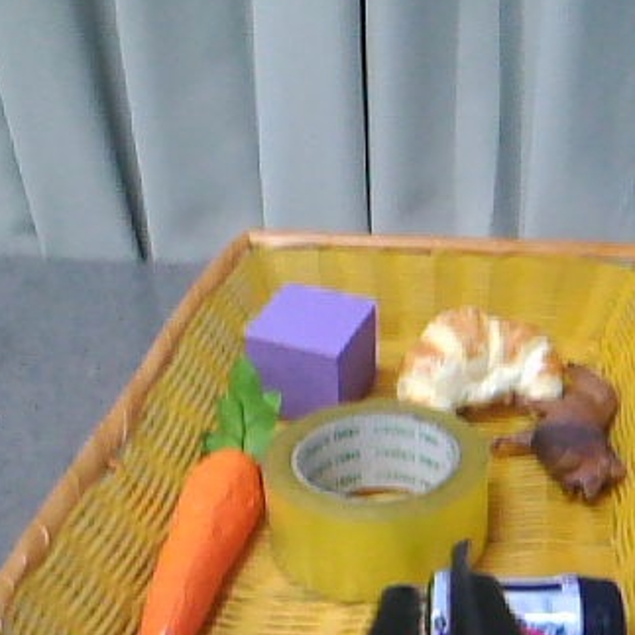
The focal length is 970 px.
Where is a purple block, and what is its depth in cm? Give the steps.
Pixel: (315, 335)
Endpoints: (246, 350), (374, 350)
Span in the image = 374 - 246 = 128 px
Real span ≈ 7.8 cm
Distance = focal length · real span / span in the image = 970 · 7.8 / 128 = 59.1 cm
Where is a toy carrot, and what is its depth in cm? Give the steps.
Pixel: (219, 512)
Endpoints: (175, 506), (248, 535)
Span in the image = √((248 - 175)² + (535 - 506)²) = 79 px
Real span ≈ 3.7 cm
Distance = focal length · real span / span in the image = 970 · 3.7 / 79 = 45.4 cm
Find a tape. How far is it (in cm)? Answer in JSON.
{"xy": [376, 482], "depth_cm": 52.0}
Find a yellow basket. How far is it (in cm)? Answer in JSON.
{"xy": [52, 630], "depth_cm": 39.0}
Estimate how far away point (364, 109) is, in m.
0.76
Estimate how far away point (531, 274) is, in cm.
64.5
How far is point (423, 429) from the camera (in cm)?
49.7
